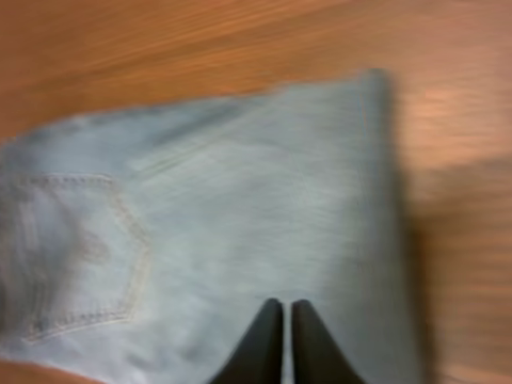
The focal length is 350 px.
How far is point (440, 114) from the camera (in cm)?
19.0
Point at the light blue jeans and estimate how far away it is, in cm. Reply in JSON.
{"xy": [150, 217], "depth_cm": 27.5}
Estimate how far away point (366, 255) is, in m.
0.208
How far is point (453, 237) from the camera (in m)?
0.190
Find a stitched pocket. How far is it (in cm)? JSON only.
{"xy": [79, 244], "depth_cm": 30.9}
